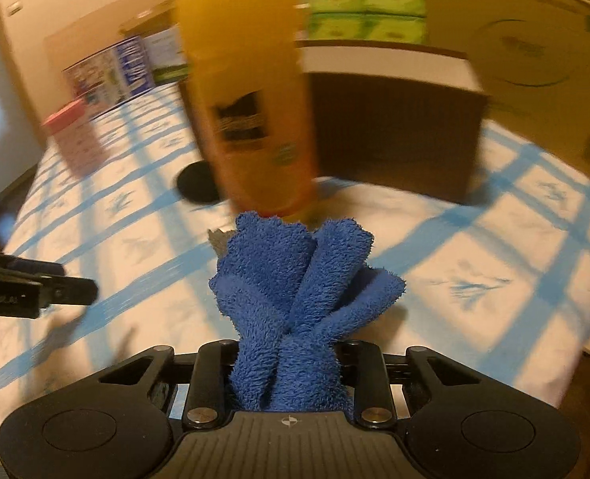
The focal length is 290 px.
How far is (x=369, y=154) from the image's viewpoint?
0.917 ft

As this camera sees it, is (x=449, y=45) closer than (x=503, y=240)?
No

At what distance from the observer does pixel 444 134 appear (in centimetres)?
22.6

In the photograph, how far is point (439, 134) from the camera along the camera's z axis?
229mm

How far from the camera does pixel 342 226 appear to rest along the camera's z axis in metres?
0.13

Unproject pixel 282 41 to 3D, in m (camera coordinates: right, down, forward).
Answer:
(-0.007, -0.129, 0.162)

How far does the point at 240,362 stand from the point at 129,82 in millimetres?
1060

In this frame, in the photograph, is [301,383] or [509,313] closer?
[301,383]

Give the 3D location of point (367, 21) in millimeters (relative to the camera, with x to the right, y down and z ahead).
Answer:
(150, -448, 473)

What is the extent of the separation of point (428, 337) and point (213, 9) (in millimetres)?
252

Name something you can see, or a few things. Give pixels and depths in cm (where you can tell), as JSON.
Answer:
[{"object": "fluffy blue cloth", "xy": [298, 285], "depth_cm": 12.2}, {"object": "grey cloth", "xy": [219, 239]}, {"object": "orange juice bottle", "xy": [249, 115], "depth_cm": 18.3}]

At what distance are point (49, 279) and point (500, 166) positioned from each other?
462 mm

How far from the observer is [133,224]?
30.7 centimetres

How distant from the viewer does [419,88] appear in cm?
20.7

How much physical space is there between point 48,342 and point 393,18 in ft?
2.39

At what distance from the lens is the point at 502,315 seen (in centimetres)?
17.4

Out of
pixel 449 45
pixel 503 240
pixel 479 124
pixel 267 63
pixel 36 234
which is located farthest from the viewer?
pixel 449 45

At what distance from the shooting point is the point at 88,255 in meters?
0.28
